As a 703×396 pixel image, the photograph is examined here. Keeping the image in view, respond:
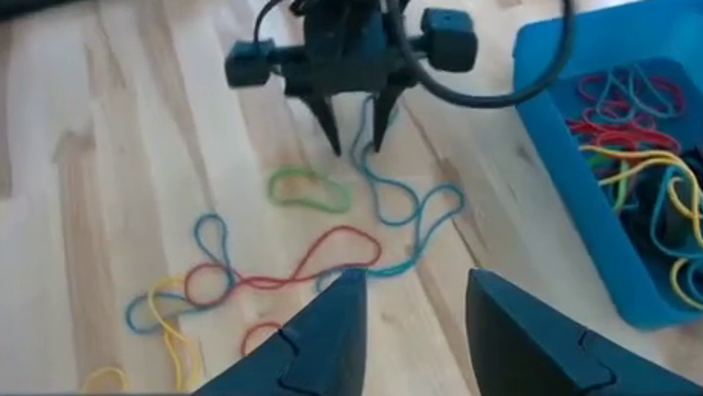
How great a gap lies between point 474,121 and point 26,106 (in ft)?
1.401

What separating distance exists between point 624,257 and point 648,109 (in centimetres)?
18.3

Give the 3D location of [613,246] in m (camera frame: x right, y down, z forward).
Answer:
(0.174, 0.033, 0.321)

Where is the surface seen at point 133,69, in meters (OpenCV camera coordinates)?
(-0.216, -0.127, 0.509)

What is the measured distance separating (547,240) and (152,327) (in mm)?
304

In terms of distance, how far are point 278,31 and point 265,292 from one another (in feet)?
0.925

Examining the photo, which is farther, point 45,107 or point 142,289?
point 45,107

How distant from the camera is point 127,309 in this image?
37.9cm

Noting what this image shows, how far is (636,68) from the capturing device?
45.3 centimetres

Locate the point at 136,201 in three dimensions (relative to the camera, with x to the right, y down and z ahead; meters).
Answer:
(-0.180, 0.003, 0.429)

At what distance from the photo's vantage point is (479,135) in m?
0.433

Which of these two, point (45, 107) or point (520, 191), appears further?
point (45, 107)

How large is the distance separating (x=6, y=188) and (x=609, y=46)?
547 mm

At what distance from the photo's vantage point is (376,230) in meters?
0.394

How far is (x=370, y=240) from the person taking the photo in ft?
1.280

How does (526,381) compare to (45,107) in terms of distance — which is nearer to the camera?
(526,381)

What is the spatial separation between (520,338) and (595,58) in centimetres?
44.6

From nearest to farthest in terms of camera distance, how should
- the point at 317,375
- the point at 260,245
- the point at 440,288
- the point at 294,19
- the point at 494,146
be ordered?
the point at 317,375 → the point at 440,288 → the point at 260,245 → the point at 494,146 → the point at 294,19

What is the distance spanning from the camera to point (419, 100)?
0.458m

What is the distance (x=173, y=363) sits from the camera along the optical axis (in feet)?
1.166

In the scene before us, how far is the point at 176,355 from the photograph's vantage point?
358mm

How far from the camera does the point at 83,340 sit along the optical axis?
37.0 cm

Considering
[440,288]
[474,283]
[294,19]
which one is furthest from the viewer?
[294,19]
